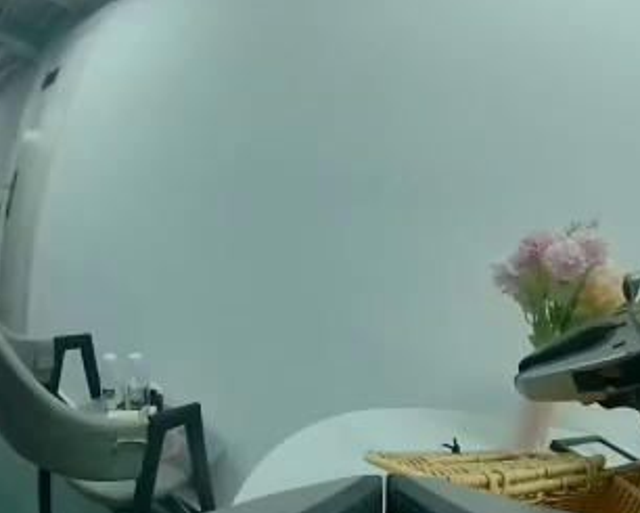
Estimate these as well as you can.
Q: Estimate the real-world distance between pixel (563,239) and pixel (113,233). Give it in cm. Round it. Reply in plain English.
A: Straight line: 145 cm.
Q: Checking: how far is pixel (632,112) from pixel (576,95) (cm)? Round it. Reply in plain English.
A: Around 14 cm, point to point.
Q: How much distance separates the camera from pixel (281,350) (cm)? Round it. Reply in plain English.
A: Around 79 cm.
